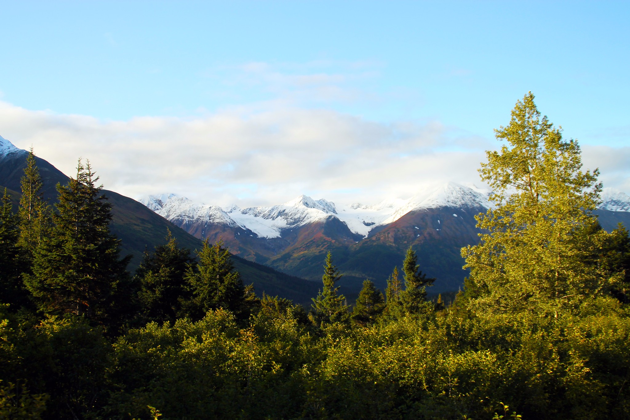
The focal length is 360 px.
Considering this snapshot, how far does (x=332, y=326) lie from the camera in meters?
36.2

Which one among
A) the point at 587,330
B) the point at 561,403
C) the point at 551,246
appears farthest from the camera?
the point at 551,246

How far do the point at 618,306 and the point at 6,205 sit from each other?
79.1m

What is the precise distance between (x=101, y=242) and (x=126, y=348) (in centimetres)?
2775

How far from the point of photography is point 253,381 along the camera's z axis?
16.3 meters

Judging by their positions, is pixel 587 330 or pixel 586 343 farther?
pixel 587 330

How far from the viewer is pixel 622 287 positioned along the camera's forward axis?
161ft

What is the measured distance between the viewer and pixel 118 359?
15.3m

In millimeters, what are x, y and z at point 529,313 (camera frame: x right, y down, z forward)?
(16342, 7849, 27594)

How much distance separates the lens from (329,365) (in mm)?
16859

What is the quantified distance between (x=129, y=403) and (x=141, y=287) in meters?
44.5

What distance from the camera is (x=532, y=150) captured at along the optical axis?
3070 centimetres

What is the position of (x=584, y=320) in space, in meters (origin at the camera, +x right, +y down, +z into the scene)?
(18.12, 7.43, 24.38)

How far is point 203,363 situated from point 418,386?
9.99 meters

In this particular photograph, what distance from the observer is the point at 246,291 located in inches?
2381

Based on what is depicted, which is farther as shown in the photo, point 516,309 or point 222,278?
point 222,278

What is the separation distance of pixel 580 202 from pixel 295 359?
24538 millimetres

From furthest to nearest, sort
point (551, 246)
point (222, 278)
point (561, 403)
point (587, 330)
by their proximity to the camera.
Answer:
point (222, 278)
point (551, 246)
point (587, 330)
point (561, 403)

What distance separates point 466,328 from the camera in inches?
926

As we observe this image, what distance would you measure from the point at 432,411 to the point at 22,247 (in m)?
54.2

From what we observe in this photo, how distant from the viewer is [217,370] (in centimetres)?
1736

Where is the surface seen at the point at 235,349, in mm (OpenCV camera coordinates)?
(-4307, 7548, 19625)

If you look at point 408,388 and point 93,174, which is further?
point 93,174
